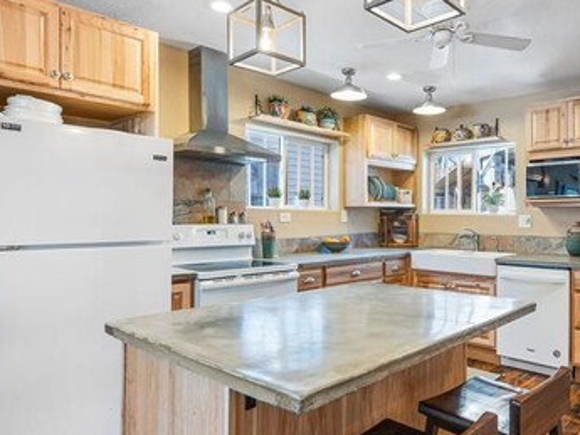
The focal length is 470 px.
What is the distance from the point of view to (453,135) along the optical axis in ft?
15.7

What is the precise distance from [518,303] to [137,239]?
6.25 feet

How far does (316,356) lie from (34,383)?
5.74 ft

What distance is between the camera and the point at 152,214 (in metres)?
2.69

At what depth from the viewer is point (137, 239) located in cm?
265

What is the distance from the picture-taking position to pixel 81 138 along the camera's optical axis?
2.47 metres

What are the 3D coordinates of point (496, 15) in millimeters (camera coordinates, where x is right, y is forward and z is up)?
(1213, 2585, 1186)

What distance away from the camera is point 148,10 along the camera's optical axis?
2.98m

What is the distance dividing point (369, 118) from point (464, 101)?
1.05 m

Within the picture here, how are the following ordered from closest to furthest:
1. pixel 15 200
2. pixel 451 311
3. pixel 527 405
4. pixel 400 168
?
pixel 527 405, pixel 451 311, pixel 15 200, pixel 400 168

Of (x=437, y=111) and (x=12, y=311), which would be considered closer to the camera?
(x=12, y=311)

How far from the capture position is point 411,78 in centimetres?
381

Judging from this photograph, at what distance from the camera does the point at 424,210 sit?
5.15 meters

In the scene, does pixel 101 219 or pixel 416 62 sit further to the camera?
pixel 416 62

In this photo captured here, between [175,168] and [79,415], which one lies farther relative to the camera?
[175,168]

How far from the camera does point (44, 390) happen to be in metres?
2.40

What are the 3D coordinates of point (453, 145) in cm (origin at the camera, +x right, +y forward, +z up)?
(173, 475, 76)

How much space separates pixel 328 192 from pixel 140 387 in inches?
133

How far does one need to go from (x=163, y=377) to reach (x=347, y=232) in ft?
11.6

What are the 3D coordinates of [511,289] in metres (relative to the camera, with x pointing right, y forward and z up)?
(1.82, 3.60, -0.59)

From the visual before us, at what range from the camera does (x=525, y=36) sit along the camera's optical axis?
285 centimetres

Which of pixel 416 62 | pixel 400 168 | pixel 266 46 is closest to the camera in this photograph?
pixel 266 46

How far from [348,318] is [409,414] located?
52 cm
